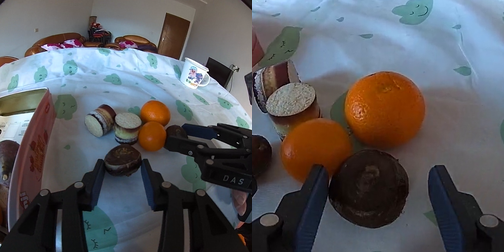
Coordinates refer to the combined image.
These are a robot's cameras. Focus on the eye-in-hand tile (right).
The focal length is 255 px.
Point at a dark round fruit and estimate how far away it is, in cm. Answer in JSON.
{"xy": [369, 187], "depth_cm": 11.1}
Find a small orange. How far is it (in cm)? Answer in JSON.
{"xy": [315, 148], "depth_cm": 12.5}
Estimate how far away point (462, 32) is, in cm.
22.6
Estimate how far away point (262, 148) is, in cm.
14.1
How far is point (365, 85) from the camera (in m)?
0.145
